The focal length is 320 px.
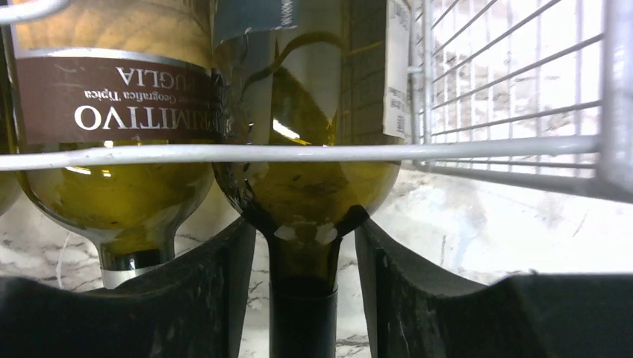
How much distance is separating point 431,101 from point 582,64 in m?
0.088

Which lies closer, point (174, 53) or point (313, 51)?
point (313, 51)

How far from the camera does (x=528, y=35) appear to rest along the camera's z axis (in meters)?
0.180

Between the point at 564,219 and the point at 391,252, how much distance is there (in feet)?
0.497

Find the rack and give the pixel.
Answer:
(507,142)

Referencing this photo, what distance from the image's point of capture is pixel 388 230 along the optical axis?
0.614 ft

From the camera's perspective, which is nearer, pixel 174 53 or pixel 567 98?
pixel 174 53

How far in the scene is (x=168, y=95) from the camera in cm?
11.3

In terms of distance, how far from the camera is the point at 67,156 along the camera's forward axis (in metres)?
0.078

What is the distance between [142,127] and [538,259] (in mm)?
215

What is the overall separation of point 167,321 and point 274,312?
0.063 meters

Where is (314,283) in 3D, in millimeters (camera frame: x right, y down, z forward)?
(-1, 36, 114)

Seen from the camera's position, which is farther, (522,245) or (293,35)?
(522,245)

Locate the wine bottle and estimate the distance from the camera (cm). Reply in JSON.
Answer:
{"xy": [310, 186], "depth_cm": 9.1}

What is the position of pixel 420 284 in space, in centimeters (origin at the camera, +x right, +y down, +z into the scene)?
(2.2, 2.2, 6.9)

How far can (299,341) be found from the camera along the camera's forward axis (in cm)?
11.9

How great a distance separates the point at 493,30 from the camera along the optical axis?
0.179 metres

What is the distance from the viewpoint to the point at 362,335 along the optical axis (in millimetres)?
191

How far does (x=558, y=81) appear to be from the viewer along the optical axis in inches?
7.14
